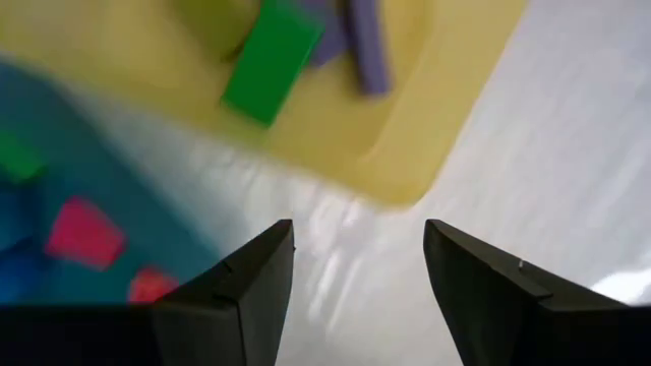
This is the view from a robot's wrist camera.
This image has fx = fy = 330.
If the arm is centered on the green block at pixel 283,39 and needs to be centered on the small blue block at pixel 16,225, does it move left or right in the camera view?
left
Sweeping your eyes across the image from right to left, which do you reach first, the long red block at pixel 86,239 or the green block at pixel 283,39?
the green block
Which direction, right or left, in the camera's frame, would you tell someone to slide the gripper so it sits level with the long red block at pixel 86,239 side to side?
left
